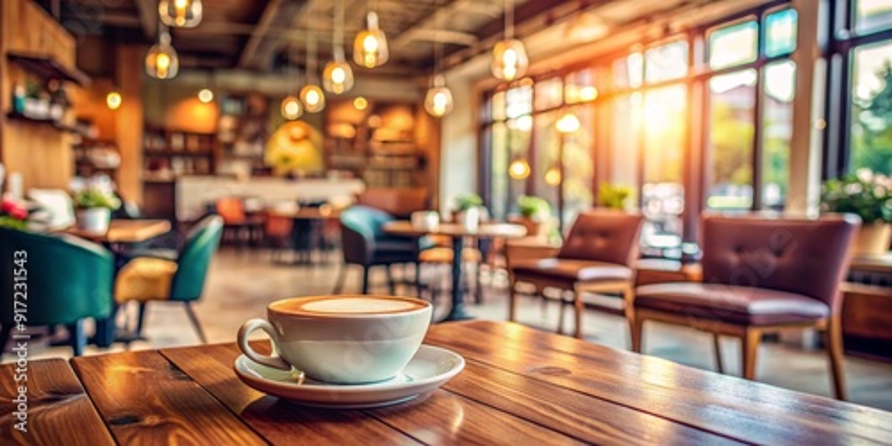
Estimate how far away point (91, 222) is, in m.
4.14
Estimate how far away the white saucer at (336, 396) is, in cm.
76.7
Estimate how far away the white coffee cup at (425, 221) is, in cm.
545.7
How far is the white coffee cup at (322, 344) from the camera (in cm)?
77.5
